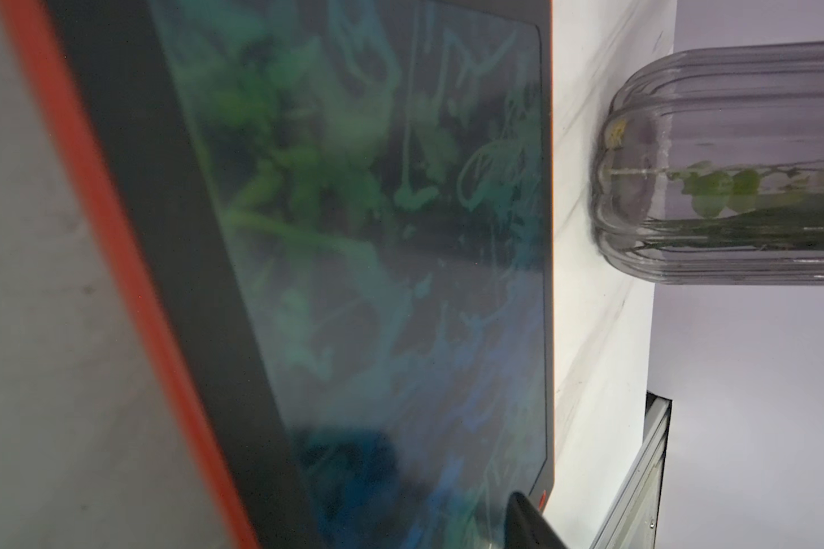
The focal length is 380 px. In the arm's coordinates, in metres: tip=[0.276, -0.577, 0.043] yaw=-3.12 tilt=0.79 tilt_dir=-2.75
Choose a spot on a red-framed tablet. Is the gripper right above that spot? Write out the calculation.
Red-framed tablet: pixel (362, 92)
Where the gripper would land: (360, 472)
Gap right in the picture ≈ -0.014 m
Gap up in the picture ≈ 0.088 m
Picture right, in the arm's axes = (cos(yaw), sin(yaw)) = (cos(-3.12), sin(-3.12)) = (-1.000, -0.022)
Picture up, in the arm's axes = (-sin(yaw), cos(yaw)) = (0.022, -1.000)
Move = gap right × picture right + gap up × picture up = -0.014 × (-1.000, -0.022) + 0.088 × (0.022, -1.000) = (0.016, -0.088) m
Target = tip + move = (0.276, -0.577) + (0.016, -0.088) = (0.292, -0.665) m
Length of the move = √(0.016² + (-0.088)²) = 0.089 m
Lined up (within 0.02 m)? 0.089 ≥ 0.02, so no
